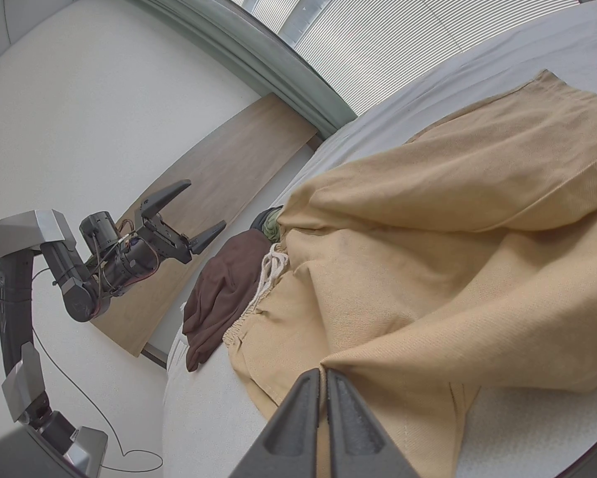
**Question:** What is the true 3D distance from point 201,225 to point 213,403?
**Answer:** ~80 cm

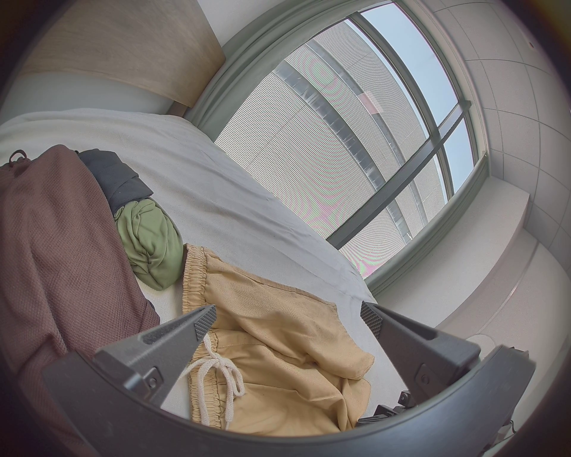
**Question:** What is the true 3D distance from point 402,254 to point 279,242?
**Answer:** ~169 cm

